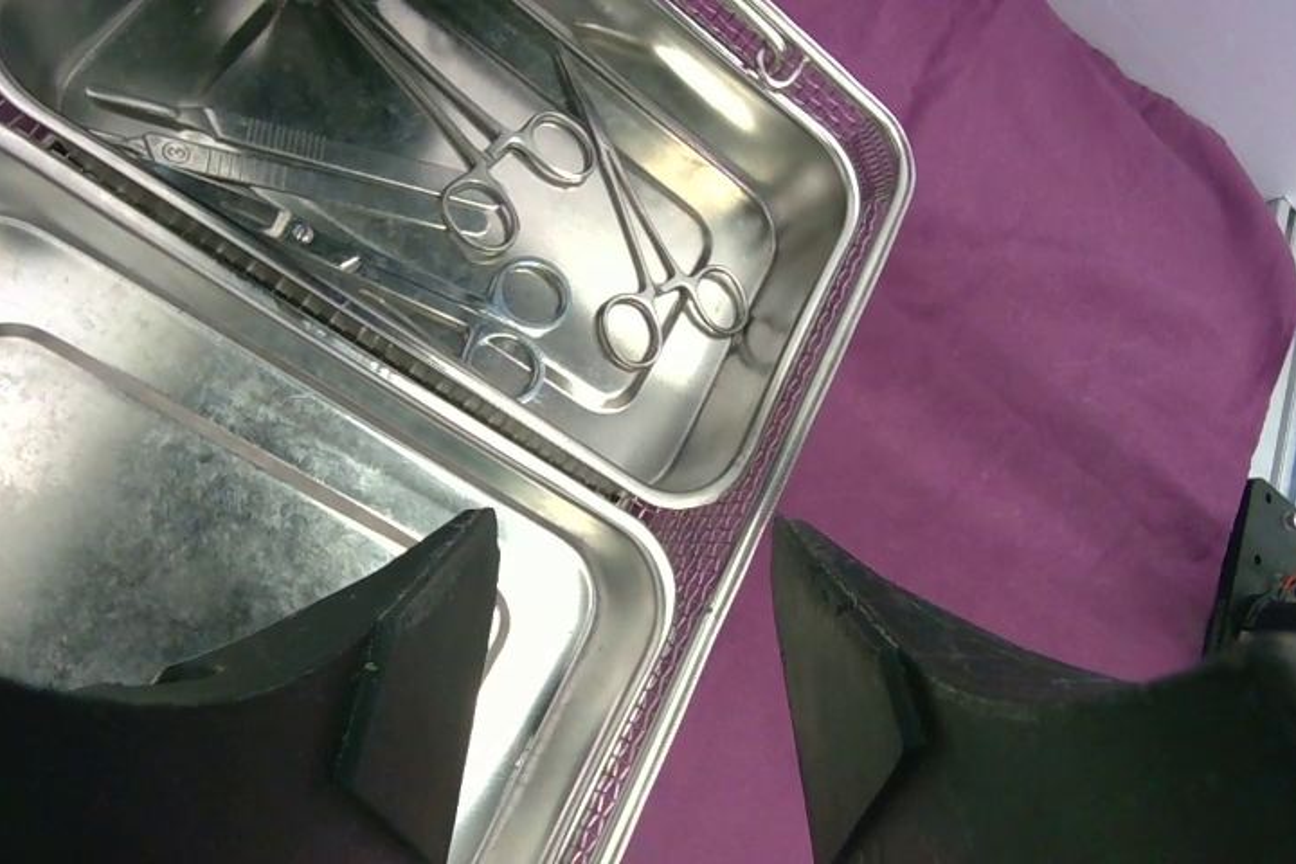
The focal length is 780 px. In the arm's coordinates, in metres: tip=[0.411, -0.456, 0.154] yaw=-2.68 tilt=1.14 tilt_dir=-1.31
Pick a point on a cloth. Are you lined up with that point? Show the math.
Cloth: pixel (1023, 467)
Where the gripper would land if it went straight down: (488, 567)
Gap right in the image ≈ 0.262 m
Gap up in the image ≈ 0.056 m
Image right, in the arm's axes = (cos(yaw), sin(yaw)) = (cos(-2.68), sin(-2.68)) = (-0.895, -0.445)
Image up, in the arm's axes = (-sin(yaw), cos(yaw)) = (0.445, -0.895)
Move = gap right * image right + gap up * image up = 0.262 * (-0.895, -0.445) + 0.056 * (0.445, -0.895) = (-0.210, -0.167) m
Goal = tip + move = (0.411, -0.456) + (-0.210, -0.167) = (0.201, -0.623) m
Distance to move = sqrt((-0.210)^2 + (-0.167)^2) = 0.268 m
Lined up (within 0.02 m)? 0.268 >= 0.02, so no
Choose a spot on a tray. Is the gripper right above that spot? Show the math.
Tray: pixel (153, 472)
Where the gripper would land if it went straight down: (488, 567)
Gap right in the image ≈ -0.099 m
Gap up in the image ≈ 0.023 m
Image right, in the arm's axes = (cos(yaw), sin(yaw)) = (cos(-2.68), sin(-2.68)) = (-0.895, -0.445)
Image up, in the arm's axes = (-sin(yaw), cos(yaw)) = (0.445, -0.895)
Move = gap right * image right + gap up * image up = -0.099 * (-0.895, -0.445) + 0.023 * (0.445, -0.895) = (0.099, 0.023) m
Goal = tip + move = (0.411, -0.456) + (0.099, 0.023) = (0.510, -0.433) m
Distance to move = sqrt(0.099^2 + 0.023^2) = 0.102 m
Lined up (within 0.02 m)? 0.102 >= 0.02, so no
